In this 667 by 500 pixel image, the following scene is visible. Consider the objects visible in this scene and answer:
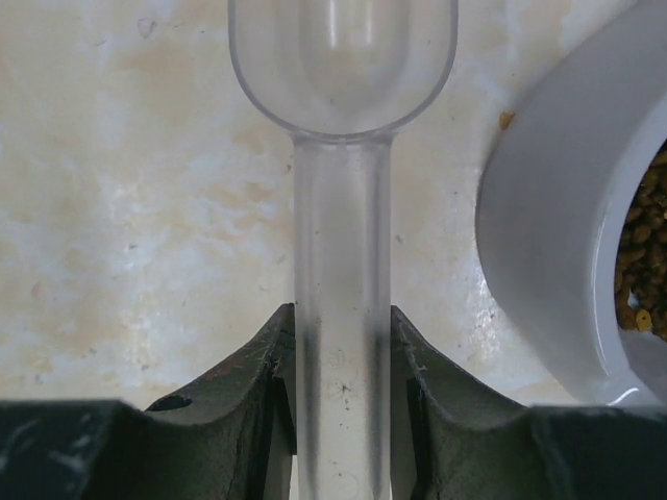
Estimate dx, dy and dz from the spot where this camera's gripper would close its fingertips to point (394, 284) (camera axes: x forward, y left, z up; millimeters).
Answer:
(23, -20, 8)

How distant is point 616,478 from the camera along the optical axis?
0.101 ft

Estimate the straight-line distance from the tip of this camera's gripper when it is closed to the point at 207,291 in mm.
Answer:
60

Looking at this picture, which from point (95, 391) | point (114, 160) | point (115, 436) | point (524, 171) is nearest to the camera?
point (115, 436)

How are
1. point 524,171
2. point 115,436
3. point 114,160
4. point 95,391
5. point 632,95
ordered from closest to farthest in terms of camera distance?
point 115,436
point 632,95
point 524,171
point 114,160
point 95,391

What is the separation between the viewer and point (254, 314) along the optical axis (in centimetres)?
17.9

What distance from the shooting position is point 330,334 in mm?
112

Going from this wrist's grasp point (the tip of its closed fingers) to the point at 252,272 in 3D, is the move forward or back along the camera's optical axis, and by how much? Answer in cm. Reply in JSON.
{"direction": "forward", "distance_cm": 2.6}

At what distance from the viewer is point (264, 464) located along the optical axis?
93mm

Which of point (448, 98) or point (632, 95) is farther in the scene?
point (448, 98)

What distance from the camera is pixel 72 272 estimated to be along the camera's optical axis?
0.18 metres

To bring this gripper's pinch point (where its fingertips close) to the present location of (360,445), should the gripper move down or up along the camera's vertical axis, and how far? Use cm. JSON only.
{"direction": "down", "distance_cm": 2.6}

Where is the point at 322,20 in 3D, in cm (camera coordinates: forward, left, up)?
(14.4, 0.3, 7.4)

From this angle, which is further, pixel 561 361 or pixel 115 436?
pixel 561 361

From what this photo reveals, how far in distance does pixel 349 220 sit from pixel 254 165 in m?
0.07

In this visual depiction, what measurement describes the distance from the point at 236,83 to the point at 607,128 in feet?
0.39

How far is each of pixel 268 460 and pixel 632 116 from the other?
4.80 inches

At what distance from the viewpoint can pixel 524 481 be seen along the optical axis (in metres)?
0.04

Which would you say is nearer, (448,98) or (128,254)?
(448,98)

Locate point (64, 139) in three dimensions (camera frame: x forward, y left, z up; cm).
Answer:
(16.8, 9.8, 4.0)

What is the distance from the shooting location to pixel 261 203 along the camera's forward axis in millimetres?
168

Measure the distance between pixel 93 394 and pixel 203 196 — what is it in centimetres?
9.9

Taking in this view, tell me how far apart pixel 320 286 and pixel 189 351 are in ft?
0.31

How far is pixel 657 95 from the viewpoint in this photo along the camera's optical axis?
108mm

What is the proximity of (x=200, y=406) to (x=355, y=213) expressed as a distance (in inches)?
2.38

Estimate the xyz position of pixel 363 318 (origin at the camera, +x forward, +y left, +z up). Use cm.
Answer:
(11.1, -0.7, -1.7)

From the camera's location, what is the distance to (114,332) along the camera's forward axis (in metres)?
0.18
